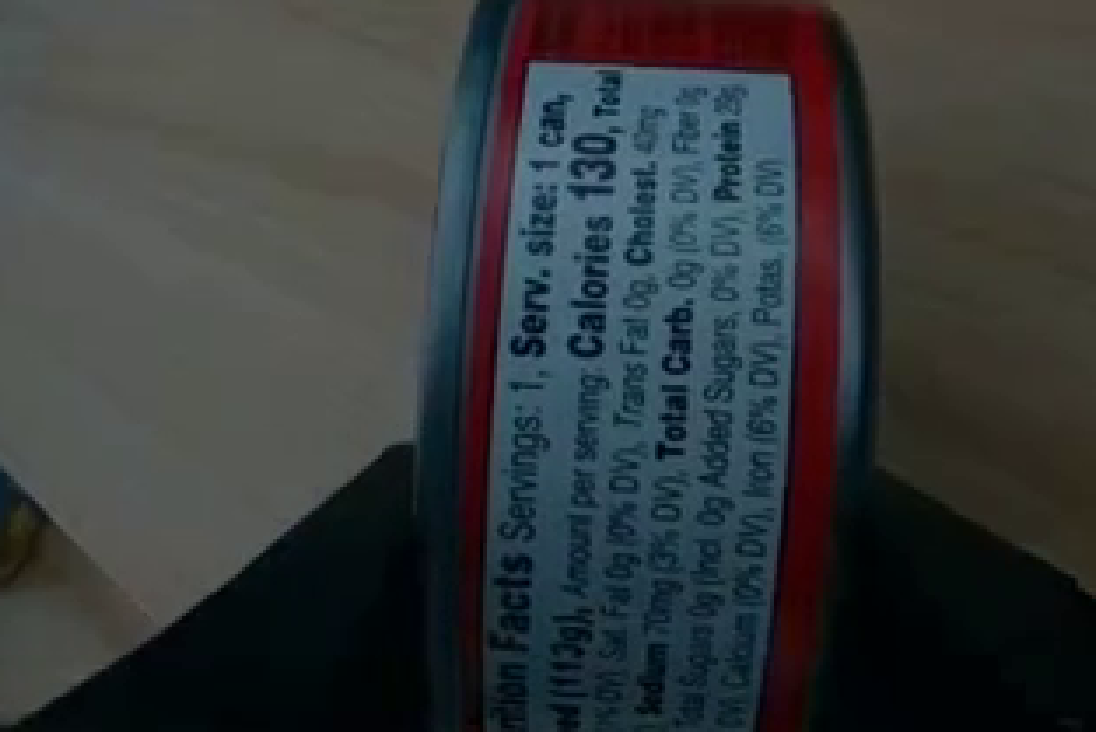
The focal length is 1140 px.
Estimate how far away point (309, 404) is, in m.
0.22
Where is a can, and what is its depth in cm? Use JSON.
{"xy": [646, 422], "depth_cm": 7.8}
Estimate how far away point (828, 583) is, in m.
0.08
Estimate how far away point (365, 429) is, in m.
0.21
